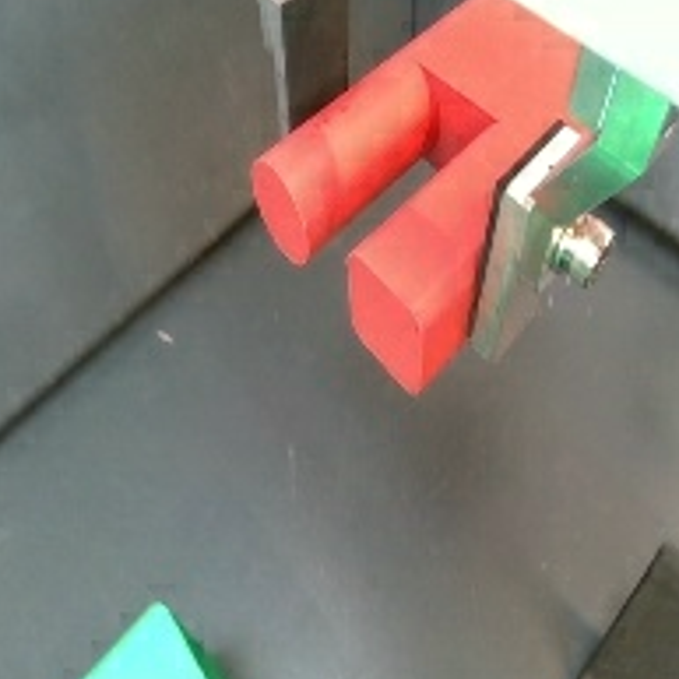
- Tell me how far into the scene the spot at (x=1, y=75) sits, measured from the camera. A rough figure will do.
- 9 in
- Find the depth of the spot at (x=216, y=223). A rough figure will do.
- 10 in
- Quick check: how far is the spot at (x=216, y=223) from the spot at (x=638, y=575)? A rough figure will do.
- 8 in
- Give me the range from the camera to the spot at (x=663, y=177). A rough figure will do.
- 10 in
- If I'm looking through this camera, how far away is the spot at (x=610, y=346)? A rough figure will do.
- 9 in
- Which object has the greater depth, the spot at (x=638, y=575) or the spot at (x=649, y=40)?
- The spot at (x=638, y=575)
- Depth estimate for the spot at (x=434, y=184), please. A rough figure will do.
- 6 in
